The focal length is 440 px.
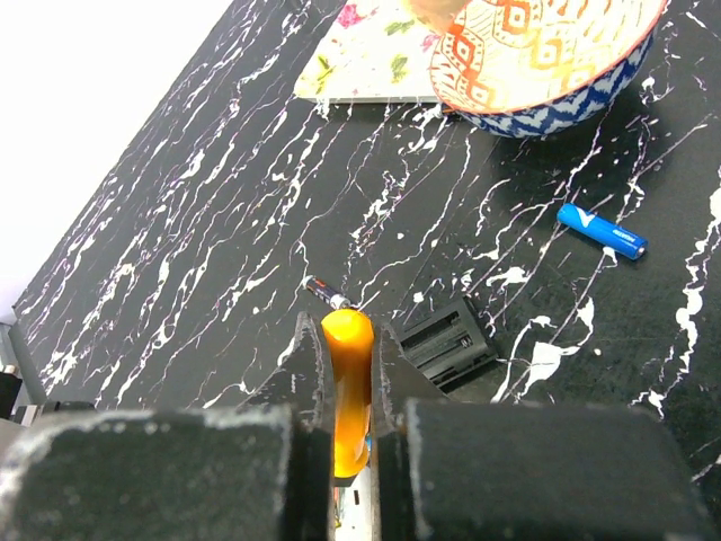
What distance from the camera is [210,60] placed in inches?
24.94

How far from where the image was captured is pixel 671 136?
219 mm

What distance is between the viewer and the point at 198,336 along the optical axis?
0.358m

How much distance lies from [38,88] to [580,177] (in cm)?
69.3

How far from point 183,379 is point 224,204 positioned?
0.563 ft

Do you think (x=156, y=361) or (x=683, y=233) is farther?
(x=156, y=361)

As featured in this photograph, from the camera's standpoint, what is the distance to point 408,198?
0.299m

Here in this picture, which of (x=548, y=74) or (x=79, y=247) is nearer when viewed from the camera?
(x=548, y=74)

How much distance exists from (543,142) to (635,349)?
13.3 cm

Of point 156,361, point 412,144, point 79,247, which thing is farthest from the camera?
point 79,247

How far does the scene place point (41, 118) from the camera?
603mm

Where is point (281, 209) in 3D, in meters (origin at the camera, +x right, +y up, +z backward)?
(-0.071, 0.056, -0.374)

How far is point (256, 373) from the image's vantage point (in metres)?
0.304

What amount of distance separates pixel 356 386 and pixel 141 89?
721 millimetres

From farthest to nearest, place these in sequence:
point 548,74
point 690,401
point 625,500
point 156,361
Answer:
point 156,361, point 548,74, point 690,401, point 625,500

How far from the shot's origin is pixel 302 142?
0.401 metres

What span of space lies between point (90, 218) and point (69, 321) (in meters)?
0.179

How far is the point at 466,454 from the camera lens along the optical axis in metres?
0.035

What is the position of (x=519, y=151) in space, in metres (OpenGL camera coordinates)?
(0.094, 0.075, -0.266)

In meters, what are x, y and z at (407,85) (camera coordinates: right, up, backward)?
(0.033, 0.150, -0.348)

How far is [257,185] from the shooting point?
411 mm

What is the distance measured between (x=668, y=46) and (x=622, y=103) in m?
0.040

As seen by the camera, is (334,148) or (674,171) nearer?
(674,171)
